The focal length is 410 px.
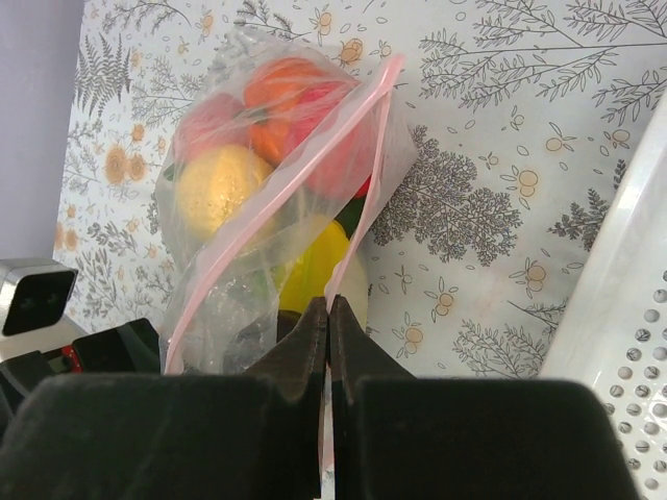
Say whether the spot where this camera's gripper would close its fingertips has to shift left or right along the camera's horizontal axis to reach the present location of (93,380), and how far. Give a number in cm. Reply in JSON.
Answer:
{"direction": "left", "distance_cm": 1.9}

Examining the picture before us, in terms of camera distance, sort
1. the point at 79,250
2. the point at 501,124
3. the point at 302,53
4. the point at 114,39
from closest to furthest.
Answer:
1. the point at 501,124
2. the point at 302,53
3. the point at 114,39
4. the point at 79,250

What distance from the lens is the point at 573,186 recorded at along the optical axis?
0.797 ft

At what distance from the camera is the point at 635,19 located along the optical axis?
0.734 ft

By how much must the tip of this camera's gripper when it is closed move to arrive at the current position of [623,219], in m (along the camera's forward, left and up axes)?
(0.010, -0.116, 0.033)

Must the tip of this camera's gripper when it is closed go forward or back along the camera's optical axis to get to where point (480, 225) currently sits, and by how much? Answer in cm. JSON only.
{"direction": "forward", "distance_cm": 12.3}

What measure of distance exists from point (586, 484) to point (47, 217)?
70.6cm

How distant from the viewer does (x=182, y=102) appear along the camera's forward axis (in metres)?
0.416

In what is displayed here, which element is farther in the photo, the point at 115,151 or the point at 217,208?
the point at 115,151

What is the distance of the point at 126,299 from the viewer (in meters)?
0.486

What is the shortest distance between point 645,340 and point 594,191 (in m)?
0.088

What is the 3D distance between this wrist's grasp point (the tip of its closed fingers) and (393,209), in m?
0.169

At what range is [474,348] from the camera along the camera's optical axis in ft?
0.912

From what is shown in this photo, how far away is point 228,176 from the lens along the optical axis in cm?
25.6

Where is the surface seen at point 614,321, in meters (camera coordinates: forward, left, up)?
(0.229, -0.159, -0.038)

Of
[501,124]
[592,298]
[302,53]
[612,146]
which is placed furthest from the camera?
[302,53]

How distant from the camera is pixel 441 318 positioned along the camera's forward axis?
11.38 inches

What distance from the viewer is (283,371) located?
0.082m

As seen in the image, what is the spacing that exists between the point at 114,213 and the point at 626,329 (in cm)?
51.1

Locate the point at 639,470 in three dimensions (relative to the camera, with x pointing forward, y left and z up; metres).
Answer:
(0.230, -0.173, -0.122)

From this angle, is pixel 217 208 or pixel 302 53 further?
pixel 302 53

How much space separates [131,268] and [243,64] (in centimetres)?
26.7

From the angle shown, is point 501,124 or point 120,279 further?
point 120,279

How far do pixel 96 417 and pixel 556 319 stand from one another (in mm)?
271

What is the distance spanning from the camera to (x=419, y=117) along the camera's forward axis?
28.9 centimetres

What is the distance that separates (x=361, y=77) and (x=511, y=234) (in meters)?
0.162

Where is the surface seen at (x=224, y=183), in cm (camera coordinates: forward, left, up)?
(25.5, 6.8, 4.4)
